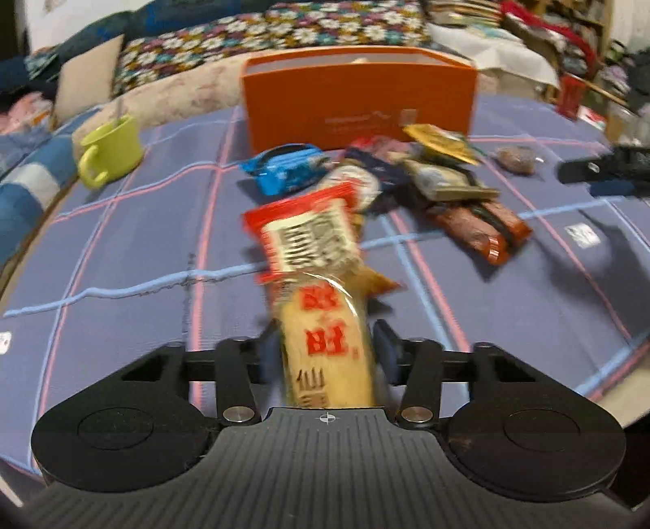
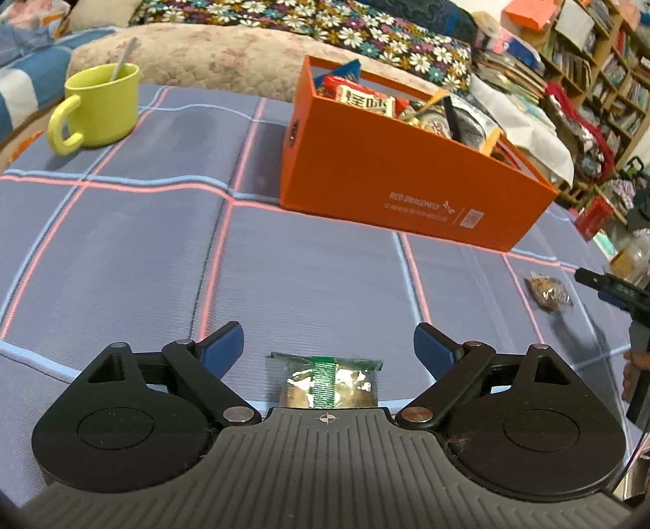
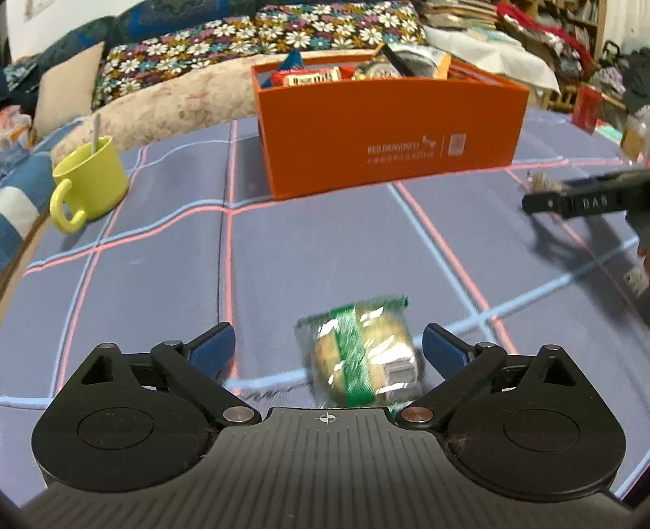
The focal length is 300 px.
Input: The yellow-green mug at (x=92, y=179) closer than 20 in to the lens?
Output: yes
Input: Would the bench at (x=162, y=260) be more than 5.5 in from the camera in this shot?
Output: yes
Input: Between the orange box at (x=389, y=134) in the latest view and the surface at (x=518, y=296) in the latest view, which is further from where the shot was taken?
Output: the orange box at (x=389, y=134) in the latest view
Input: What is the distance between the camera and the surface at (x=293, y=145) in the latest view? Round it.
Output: approx. 9 in
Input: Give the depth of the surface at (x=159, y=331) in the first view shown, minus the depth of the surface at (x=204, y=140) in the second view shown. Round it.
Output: -4 in
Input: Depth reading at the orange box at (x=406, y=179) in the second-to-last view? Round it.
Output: approx. 10 in
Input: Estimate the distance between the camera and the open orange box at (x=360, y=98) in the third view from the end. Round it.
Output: approx. 12 in
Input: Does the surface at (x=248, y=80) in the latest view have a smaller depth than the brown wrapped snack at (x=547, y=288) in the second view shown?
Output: no
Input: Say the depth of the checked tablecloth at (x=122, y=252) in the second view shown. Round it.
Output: approx. 7 in
